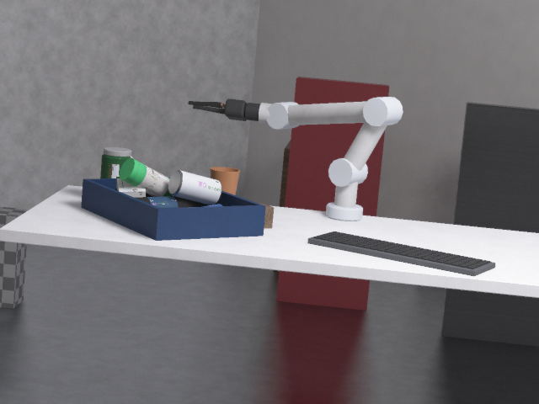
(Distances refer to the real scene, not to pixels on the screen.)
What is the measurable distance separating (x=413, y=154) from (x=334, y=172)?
2667 mm

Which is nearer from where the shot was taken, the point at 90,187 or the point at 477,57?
the point at 90,187

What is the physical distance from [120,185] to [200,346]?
1.574m

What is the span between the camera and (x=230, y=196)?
3.517 metres

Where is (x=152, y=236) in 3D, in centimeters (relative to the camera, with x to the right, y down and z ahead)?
(-27.3, 8.2, 326.5)

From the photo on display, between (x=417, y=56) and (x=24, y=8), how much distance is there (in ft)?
5.941

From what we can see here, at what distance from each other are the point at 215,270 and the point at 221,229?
2843 millimetres

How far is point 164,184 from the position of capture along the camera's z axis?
3511mm

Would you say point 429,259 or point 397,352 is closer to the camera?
point 429,259

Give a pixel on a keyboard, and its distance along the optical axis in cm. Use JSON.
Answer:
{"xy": [402, 253], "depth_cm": 326.8}

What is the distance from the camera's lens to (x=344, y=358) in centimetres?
497.8

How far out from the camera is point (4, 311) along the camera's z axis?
5.195 metres

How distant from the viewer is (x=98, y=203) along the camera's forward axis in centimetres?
349.4

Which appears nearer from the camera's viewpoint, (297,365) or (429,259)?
(429,259)

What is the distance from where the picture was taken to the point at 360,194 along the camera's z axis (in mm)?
5606

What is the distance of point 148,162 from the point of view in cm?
696.6

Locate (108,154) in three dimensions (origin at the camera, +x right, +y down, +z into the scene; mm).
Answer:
(-421, -124, 3635)

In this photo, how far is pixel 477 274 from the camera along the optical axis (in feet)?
10.455
